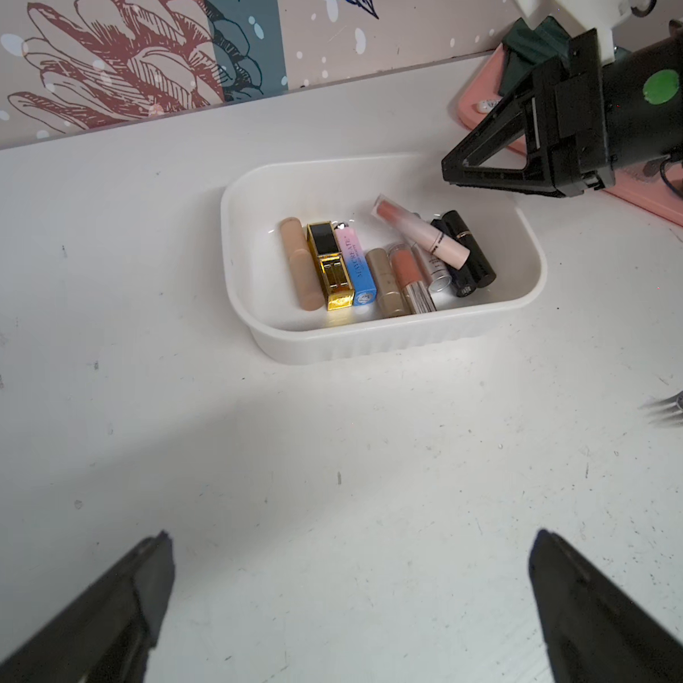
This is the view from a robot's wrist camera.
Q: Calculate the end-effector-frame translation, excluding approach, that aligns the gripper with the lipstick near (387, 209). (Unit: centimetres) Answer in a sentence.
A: That's 3.1 cm right and 2.6 cm up.
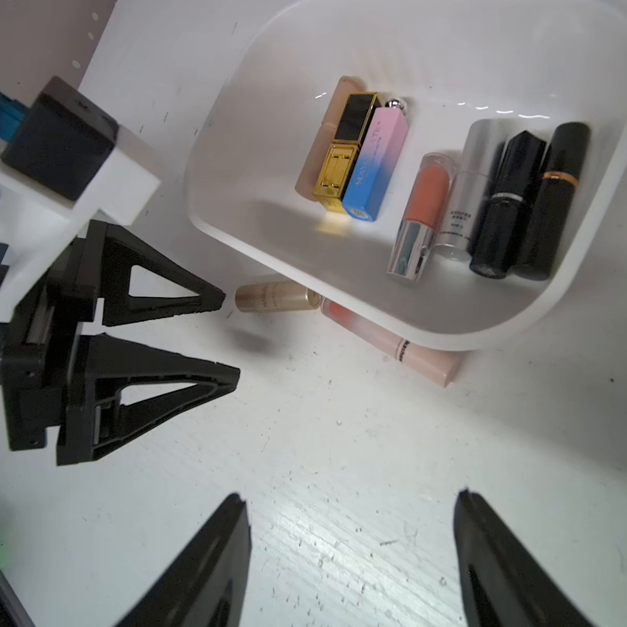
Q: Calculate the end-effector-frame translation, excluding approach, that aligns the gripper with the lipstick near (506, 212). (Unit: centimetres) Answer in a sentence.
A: That's 8.6 cm right and 4.6 cm up.
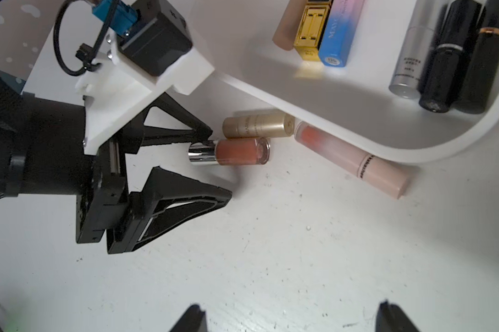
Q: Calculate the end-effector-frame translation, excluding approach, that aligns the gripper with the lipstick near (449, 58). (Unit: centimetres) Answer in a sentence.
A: That's 10.8 cm right and 4.2 cm up.
